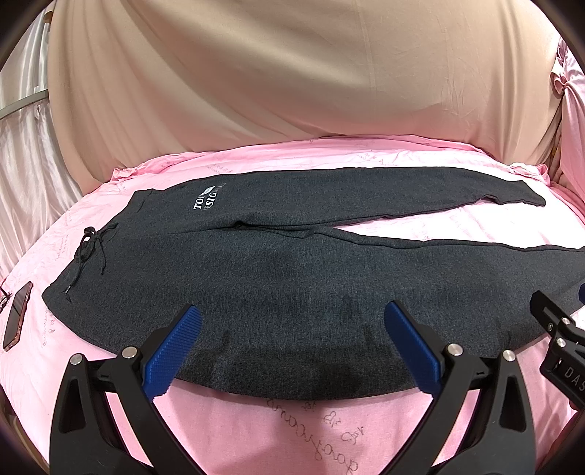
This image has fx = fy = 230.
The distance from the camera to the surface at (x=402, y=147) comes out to 435 millimetres.
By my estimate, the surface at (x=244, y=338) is 149 millimetres from the camera.
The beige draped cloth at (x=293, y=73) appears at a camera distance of 343 millimetres.
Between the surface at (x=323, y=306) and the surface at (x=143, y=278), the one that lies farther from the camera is the surface at (x=143, y=278).
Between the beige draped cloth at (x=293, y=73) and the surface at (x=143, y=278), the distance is 416 millimetres.
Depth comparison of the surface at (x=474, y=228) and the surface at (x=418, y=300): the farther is the surface at (x=474, y=228).
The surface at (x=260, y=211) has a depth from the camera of 251 millimetres.
